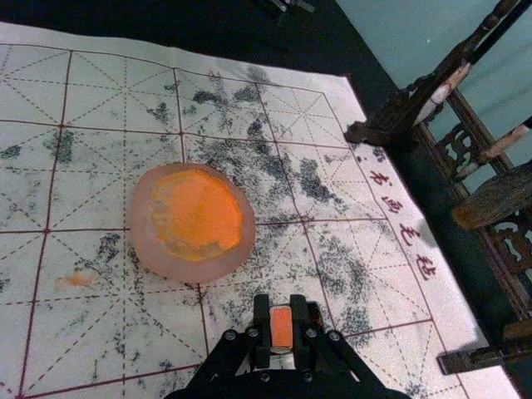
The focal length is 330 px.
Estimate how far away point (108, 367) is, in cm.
18.8
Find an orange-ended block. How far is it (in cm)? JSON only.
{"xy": [282, 329], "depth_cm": 14.9}
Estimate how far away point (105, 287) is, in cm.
21.3
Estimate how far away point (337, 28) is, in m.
0.58
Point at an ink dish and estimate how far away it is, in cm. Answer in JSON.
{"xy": [144, 221], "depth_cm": 23.6}
